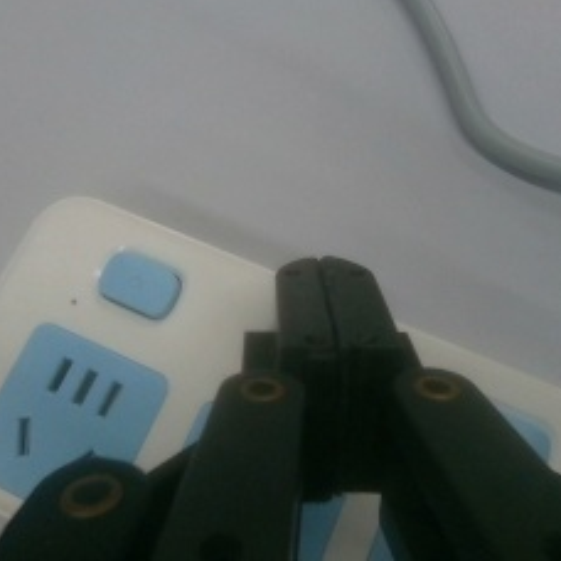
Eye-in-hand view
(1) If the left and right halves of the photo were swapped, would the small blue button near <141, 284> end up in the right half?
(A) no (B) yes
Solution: (B) yes
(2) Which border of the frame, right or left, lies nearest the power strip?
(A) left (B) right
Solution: (A) left
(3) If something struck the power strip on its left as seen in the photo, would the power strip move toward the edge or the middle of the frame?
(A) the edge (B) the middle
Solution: (B) the middle
